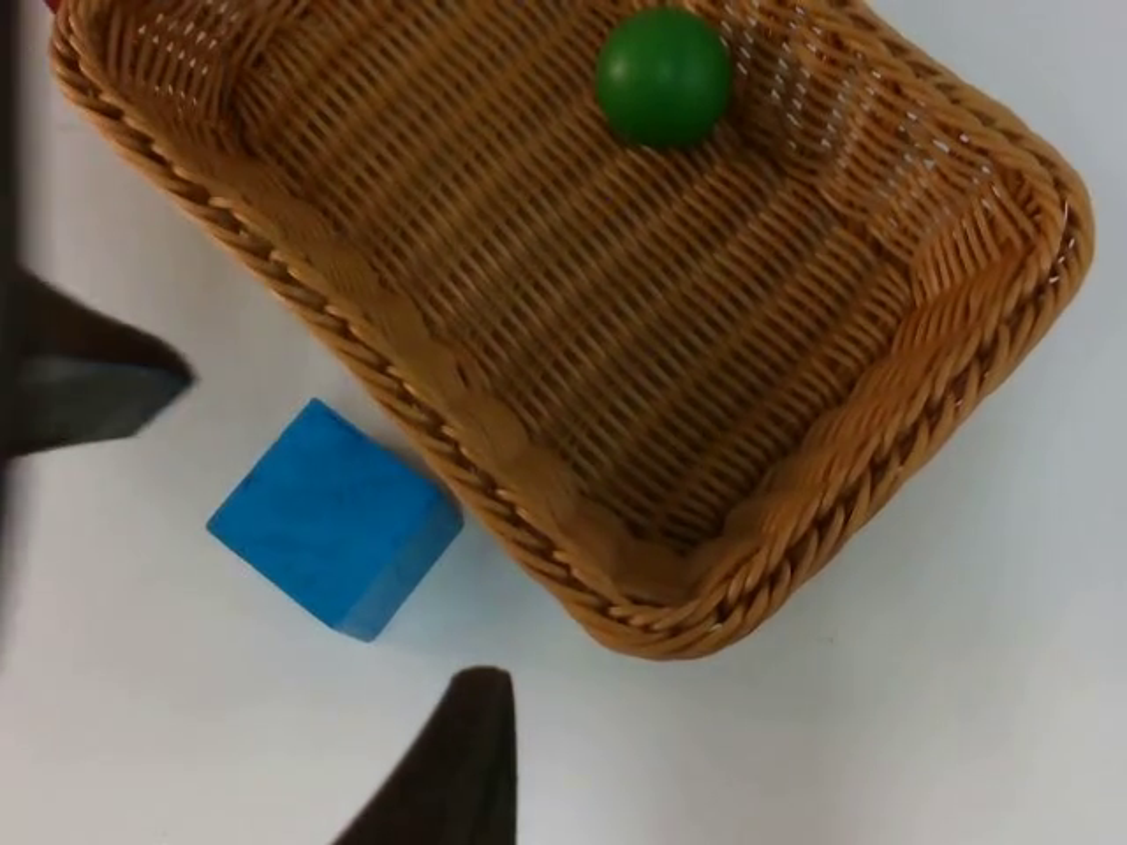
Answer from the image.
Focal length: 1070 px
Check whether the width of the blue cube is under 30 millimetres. no
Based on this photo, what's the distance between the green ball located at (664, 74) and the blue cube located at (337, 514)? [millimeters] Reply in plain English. Estimated: 171 millimetres.
